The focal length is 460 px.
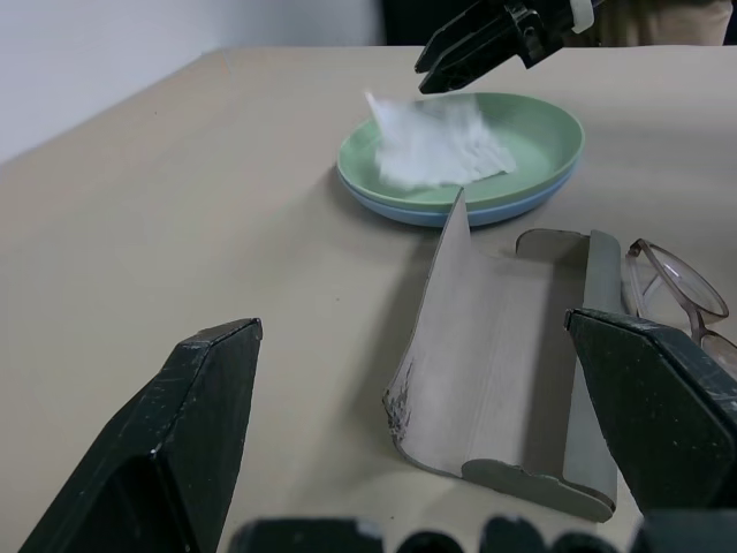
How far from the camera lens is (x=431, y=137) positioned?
367 mm

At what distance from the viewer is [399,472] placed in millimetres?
205

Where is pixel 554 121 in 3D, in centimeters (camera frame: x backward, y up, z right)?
(-36.0, 12.6, 14.8)

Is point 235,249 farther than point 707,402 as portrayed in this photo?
Yes

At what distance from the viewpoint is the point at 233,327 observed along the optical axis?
0.089 m

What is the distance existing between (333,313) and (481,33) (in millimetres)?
224

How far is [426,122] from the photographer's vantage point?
371mm

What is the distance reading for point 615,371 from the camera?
8.4 cm

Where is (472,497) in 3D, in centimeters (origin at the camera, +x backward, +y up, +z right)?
(-19.3, -9.3, 4.4)

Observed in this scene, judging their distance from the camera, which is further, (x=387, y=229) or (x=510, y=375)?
(x=387, y=229)

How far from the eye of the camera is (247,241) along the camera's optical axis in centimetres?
34.4

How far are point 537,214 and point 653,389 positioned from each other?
262 millimetres

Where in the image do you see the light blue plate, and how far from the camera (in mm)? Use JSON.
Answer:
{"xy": [507, 211], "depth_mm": 304}

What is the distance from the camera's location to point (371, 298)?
287mm

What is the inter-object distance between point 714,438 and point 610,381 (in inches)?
0.97

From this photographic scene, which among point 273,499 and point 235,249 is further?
point 235,249

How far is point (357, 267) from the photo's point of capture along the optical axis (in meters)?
0.307

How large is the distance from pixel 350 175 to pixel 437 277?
0.143 m
